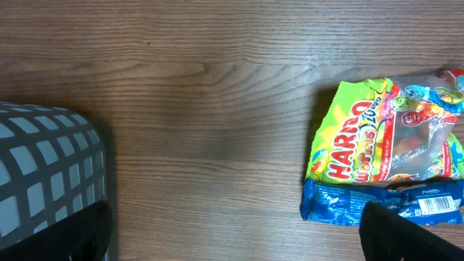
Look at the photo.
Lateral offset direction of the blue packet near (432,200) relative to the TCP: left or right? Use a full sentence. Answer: Relative to the gripper, the blue packet near (432,200) is on the right.
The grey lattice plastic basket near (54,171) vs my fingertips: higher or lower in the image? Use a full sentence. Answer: The grey lattice plastic basket near (54,171) is higher in the image.
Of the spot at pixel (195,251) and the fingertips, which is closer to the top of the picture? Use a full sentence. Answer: The fingertips are nearer the top of the picture than the spot at pixel (195,251).
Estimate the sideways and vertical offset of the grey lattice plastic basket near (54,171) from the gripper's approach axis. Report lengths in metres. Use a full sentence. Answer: The sideways and vertical offset from the gripper's axis to the grey lattice plastic basket near (54,171) is 0.150 metres left and 0.045 metres down.
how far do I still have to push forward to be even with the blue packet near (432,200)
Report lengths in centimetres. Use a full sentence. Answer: Along the gripper's pointing direction, the blue packet near (432,200) lies ahead of the fingertips by 13.1 centimetres.
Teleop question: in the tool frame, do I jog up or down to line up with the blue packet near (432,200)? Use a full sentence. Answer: In gripper coordinates, pointing straight at the blue packet near (432,200) requires the gripper to move down.
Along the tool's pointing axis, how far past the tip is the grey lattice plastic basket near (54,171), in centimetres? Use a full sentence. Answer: Along where the gripper points, the separation between its tips and the grey lattice plastic basket near (54,171) is 9.0 centimetres.
